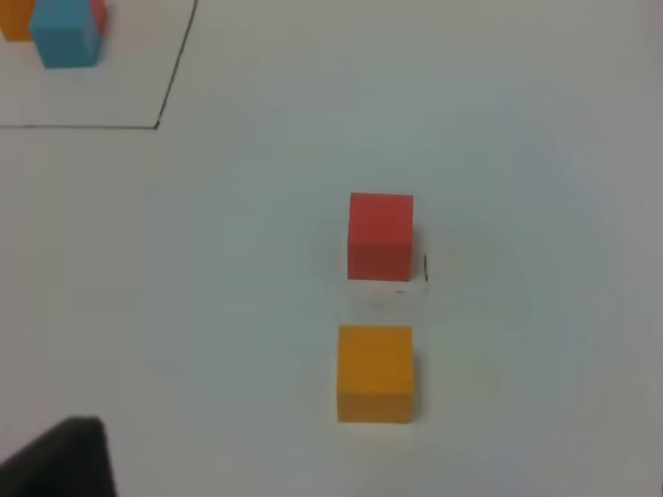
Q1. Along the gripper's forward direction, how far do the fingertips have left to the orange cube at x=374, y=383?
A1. Roughly 20.3 cm ahead of the tips.

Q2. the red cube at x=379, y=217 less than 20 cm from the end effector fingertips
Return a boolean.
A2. False

